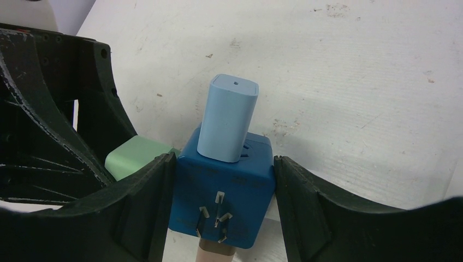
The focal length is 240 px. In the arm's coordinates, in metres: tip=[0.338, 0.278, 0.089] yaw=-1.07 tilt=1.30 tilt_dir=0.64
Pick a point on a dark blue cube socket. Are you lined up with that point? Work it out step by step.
Dark blue cube socket: pixel (208, 177)
Spot straight below the gripper: (224, 159)
Gap right in the picture ≈ -0.004 m
Gap up in the picture ≈ -0.013 m
Picture right, in the arm's axes = (cos(yaw), sin(yaw)) = (cos(-1.07), sin(-1.07)) = (0.480, -0.877)
Picture up, in the arm's axes = (-sin(yaw), cos(yaw)) = (0.877, 0.480)
Move = gap right * picture right + gap up * picture up = -0.004 * (0.480, -0.877) + (-0.013) * (0.877, 0.480) = (-0.013, -0.003) m
Goal = tip + move = (0.338, 0.278) + (-0.013, -0.003) = (0.325, 0.275) m
Length of the move = sqrt((-0.013)^2 + (-0.003)^2) = 0.013 m
Lined up (within 0.02 m)? 0.013 < 0.02, so yes
